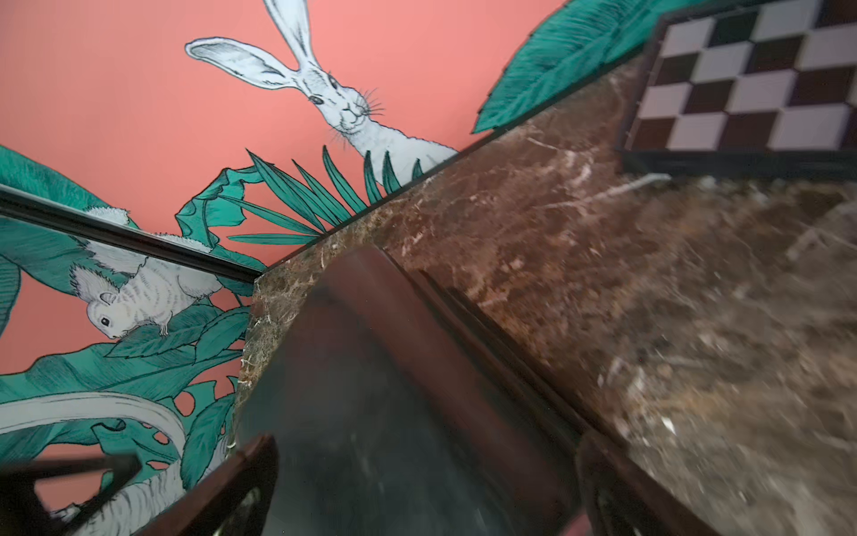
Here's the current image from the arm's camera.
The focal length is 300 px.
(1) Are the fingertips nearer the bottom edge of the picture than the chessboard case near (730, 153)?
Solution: Yes
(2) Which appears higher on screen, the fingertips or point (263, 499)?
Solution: The fingertips
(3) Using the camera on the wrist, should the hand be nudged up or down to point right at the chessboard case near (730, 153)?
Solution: Up
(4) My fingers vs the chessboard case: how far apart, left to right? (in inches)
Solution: 8.6 inches right
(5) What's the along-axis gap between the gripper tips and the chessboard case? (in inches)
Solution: 6.6 inches
